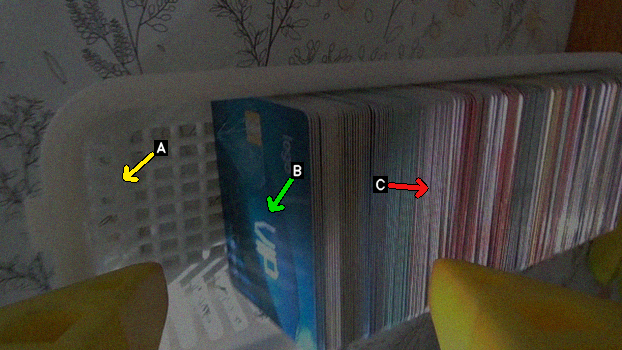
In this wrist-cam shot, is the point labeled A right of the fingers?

Nope

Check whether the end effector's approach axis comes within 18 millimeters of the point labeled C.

Nope

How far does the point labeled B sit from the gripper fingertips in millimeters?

39 millimeters

